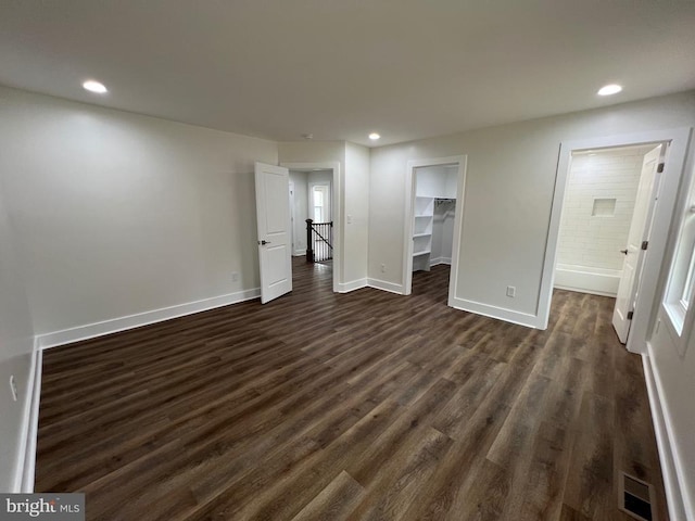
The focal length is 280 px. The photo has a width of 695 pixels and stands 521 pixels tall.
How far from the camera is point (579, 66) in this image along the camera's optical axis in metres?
1.95

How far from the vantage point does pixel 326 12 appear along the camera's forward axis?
4.76 ft

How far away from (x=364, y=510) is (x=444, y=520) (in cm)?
37

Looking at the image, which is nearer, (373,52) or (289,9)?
(289,9)

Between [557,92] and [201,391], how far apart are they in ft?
12.8

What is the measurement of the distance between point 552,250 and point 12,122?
5486mm

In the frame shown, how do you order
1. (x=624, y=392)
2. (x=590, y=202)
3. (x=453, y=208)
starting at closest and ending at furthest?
(x=624, y=392), (x=590, y=202), (x=453, y=208)

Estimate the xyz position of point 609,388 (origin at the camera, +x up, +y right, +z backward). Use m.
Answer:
(-1.04, 2.14, -2.25)

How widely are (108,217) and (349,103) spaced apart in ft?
9.38

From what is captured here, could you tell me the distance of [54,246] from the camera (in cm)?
274

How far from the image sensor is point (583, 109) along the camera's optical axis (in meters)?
2.78

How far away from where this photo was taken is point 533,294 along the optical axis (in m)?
3.34

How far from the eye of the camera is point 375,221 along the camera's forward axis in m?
4.86

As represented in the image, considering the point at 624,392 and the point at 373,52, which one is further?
the point at 624,392

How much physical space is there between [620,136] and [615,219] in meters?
2.99

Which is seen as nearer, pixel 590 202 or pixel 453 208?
pixel 590 202

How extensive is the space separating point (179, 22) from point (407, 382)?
2873 millimetres

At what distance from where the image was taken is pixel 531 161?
10.5 ft

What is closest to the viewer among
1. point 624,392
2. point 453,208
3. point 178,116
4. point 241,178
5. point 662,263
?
point 624,392

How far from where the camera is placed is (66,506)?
4.29ft

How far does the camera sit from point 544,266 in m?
3.22

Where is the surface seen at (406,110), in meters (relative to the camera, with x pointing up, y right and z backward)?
(1.57, 0.62, -2.88)

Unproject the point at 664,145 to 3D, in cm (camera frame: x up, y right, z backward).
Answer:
(106, 294, -255)
